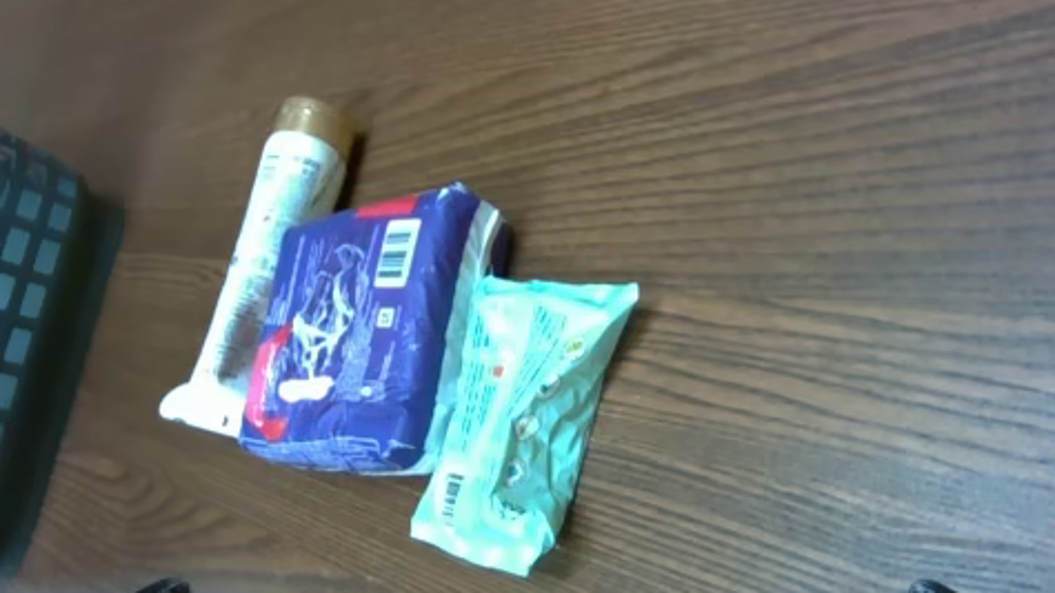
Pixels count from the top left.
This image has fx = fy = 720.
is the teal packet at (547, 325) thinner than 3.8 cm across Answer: no
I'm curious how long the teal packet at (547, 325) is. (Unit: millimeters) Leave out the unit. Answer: 122
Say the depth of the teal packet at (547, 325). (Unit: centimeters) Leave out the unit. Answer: 30.5
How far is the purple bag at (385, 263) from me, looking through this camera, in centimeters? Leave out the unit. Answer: 32.7
